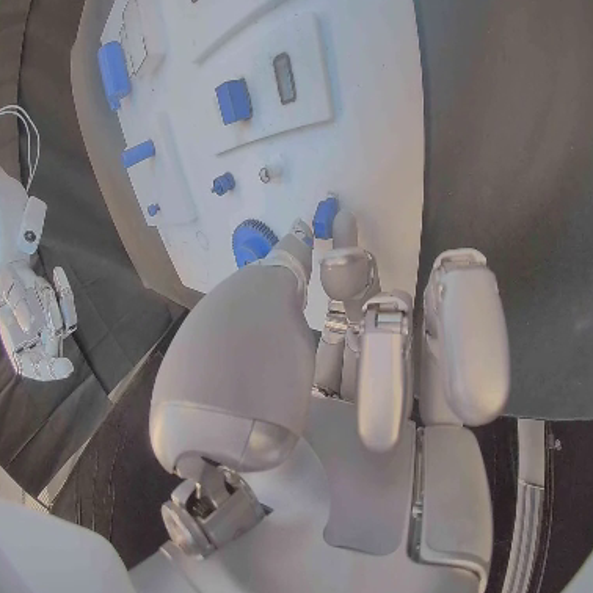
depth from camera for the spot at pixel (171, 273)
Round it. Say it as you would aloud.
forty centimetres

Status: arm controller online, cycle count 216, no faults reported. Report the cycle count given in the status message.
216 cycles

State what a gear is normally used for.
It passes rotation from one part of a machine to another.

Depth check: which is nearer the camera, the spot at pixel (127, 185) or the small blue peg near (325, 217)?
the small blue peg near (325, 217)

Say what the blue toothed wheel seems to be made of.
Plastic

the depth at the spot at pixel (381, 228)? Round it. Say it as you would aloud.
thirteen centimetres

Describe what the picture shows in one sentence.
A robotic hand reaches over a white board with several blue pieces on it, while another robotic hand is visible at the left.

